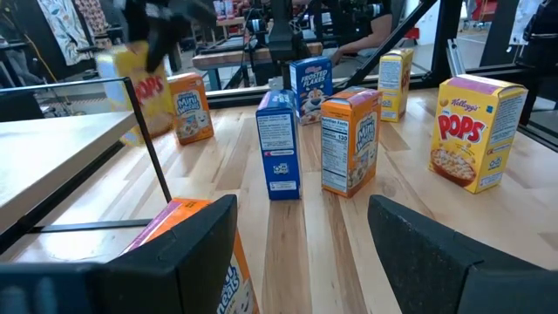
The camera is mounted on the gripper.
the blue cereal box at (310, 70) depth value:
53.9 cm
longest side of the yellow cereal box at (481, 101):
13.0 cm
